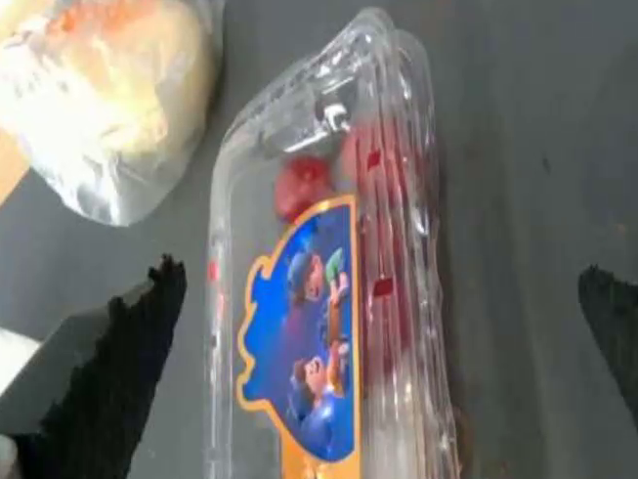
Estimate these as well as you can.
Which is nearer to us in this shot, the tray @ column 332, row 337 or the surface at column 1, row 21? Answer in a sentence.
Between the tray @ column 332, row 337 and the surface at column 1, row 21, the lens is nearest to the tray @ column 332, row 337.
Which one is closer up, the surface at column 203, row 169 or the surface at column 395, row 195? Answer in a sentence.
Of the surface at column 203, row 169 and the surface at column 395, row 195, the lower depth value goes to the surface at column 395, row 195.
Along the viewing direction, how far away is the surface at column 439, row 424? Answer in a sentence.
Measured from the camera, the surface at column 439, row 424 is 14.3 centimetres away.
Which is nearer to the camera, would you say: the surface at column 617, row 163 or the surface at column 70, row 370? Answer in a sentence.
For the surface at column 617, row 163 versus the surface at column 70, row 370, closer to the camera is the surface at column 70, row 370.
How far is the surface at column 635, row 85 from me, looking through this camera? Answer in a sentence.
The estimated depth of the surface at column 635, row 85 from the camera is 14.3 centimetres.
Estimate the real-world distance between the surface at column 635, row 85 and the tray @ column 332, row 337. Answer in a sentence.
The distance separating the surface at column 635, row 85 and the tray @ column 332, row 337 is roughly 11.2 centimetres.
